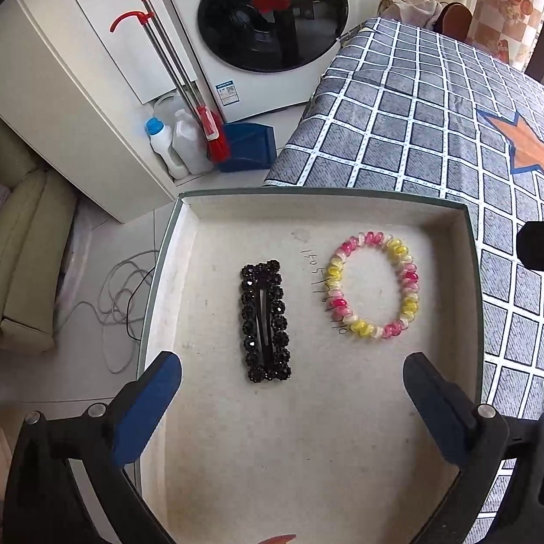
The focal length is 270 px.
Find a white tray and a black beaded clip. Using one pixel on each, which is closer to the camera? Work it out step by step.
White tray: pixel (328, 454), depth ≈ 14.7 cm
Black beaded clip: pixel (265, 341), depth ≈ 16.8 cm
Compare the depths: 14.7 < 16.8
Closer: white tray
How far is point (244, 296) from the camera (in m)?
0.180
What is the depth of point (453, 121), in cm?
22.1
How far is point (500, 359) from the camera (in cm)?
15.1
